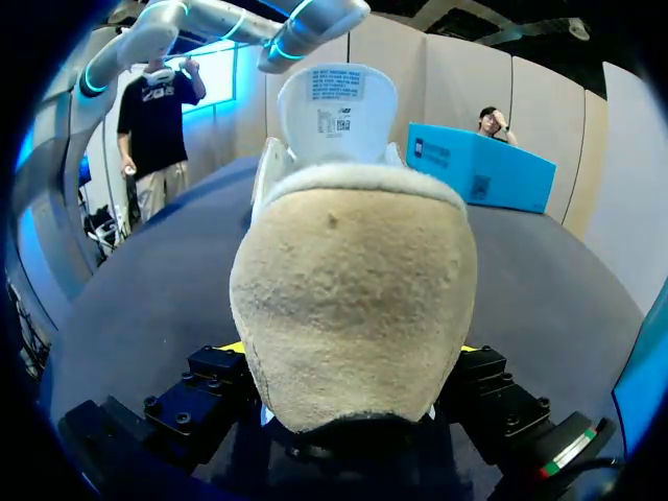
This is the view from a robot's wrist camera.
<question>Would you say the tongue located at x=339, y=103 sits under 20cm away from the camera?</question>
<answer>yep</answer>
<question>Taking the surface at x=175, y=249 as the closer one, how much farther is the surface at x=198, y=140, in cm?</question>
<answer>about 129.6cm</answer>
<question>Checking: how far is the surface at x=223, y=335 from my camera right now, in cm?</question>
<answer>about 13.6cm</answer>
